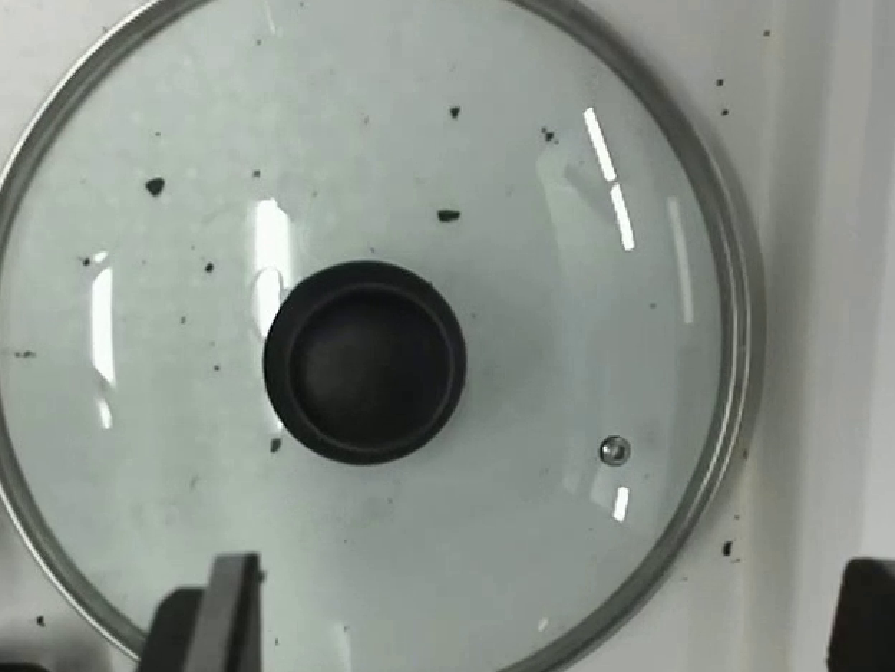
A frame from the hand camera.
Does the black knob fit in 31 mm of space side to side? (yes/no)

No.

